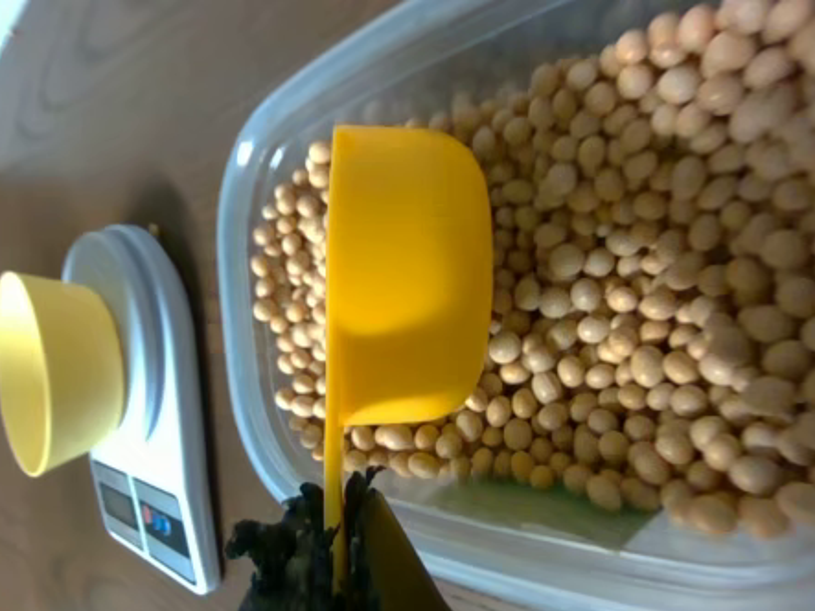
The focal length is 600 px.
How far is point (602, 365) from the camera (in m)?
0.134
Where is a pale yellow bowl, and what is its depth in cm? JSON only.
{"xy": [54, 328], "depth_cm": 31.0}
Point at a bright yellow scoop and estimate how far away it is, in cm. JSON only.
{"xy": [409, 238], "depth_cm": 11.1}
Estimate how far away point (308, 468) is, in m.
0.171
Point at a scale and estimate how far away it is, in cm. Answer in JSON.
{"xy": [148, 461], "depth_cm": 36.2}
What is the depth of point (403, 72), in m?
0.136
